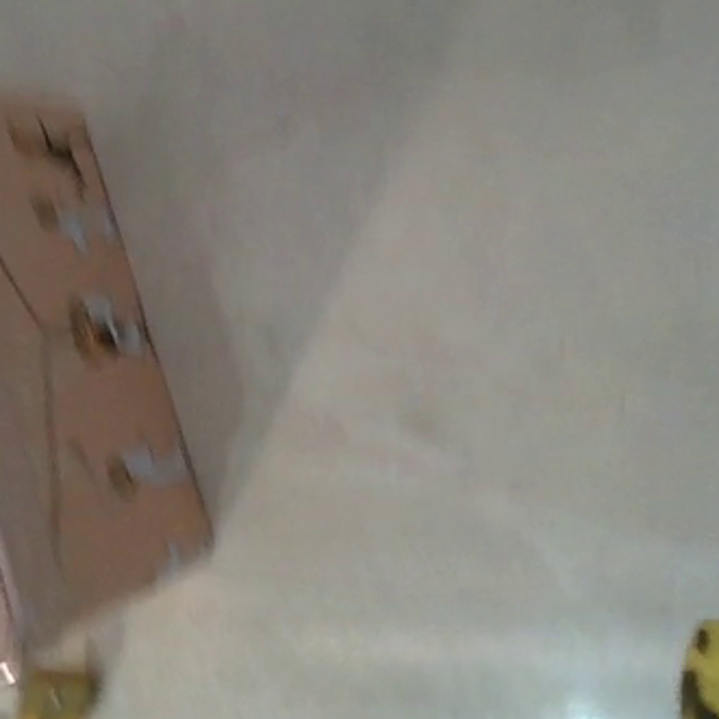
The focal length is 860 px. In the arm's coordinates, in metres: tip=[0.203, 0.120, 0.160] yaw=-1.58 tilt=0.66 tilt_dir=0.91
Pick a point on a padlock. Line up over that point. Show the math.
Padlock: pixel (59, 698)
Going straight down, the gripper lands at: (573, 437)
Error right in the image ≈ -0.181 m
Error up in the image ≈ -0.115 m
Image right, in the arm's axes = (cos(yaw), sin(yaw)) = (cos(-1.58), sin(-1.58)) = (-0.009, -1.000)
Image up, in the arm's axes = (-sin(yaw), cos(yaw)) = (1.000, -0.009)
Move = error right · image right + error up · image up = -0.181 · (-0.009, -1.000) + (-0.115) · (1.000, -0.009) = (-0.113, 0.182) m
Goal = tip + move = (0.203, 0.120) + (-0.113, 0.182) = (0.090, 0.302) m
Distance to move = √((-0.113)² + 0.182²) = 0.214 m
Lined up before moving (within 0.02 m)? 0.214 ≥ 0.02, so no
